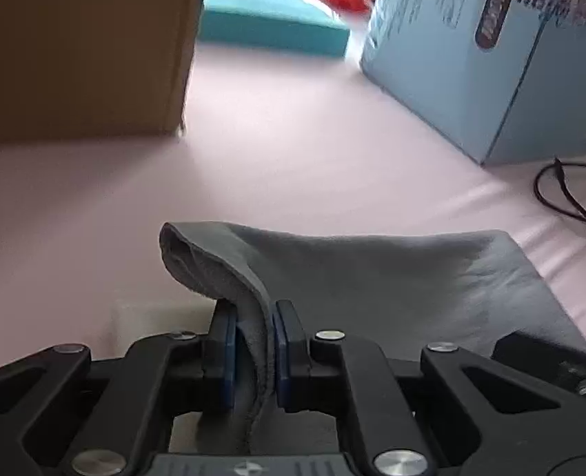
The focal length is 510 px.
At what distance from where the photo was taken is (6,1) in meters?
0.20

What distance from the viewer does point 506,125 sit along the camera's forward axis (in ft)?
1.21

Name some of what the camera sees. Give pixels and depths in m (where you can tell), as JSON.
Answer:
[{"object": "teal flat box", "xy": [268, 10], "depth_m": 0.470}, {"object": "grey cloth", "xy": [385, 279]}, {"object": "light blue carton", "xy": [558, 3], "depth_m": 0.306}]

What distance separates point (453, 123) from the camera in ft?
1.32

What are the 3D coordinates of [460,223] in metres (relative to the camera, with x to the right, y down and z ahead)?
(0.106, -0.008, 0.314)

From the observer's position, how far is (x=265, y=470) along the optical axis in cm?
6.1

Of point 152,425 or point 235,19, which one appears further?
point 235,19

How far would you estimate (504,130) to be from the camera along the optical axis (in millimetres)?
372

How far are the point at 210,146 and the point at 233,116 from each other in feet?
0.16

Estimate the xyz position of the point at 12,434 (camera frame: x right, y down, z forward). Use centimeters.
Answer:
(-3.9, 2.9, 6.3)

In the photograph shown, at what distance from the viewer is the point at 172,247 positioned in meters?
0.17

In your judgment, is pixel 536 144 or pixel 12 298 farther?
pixel 536 144

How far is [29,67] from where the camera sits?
0.23 metres

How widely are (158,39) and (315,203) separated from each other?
4.99 inches

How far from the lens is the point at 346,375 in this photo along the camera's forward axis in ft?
0.29

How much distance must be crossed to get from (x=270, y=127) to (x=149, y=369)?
0.926 ft

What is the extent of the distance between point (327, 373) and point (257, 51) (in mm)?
420

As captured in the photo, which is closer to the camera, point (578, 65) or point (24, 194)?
point (24, 194)
